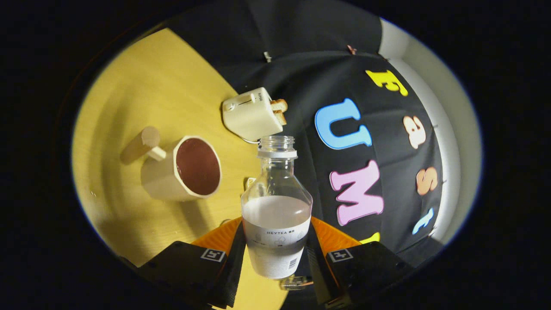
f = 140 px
Query: Would you say the cream toaster at (252, 113) sits under 16 centimeters away from the camera? Reply YES or NO.
Result: NO
Query: Would you say the point at (334, 154) sits under 32 centimeters away from the camera? Reply YES or NO.
Result: NO
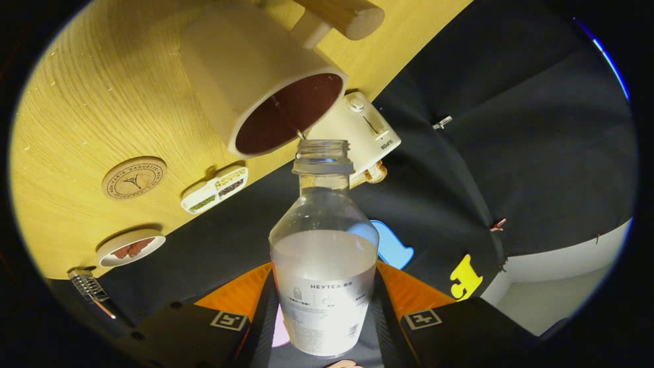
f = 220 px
Query: Would you say the small white divided dish at (215, 189) sits under 60 centimeters away from the camera? Reply YES or NO.
Result: YES
Query: Would you say the point at (246, 20) sits under 3.2 centimeters away from the camera? Reply YES or NO.
Result: NO
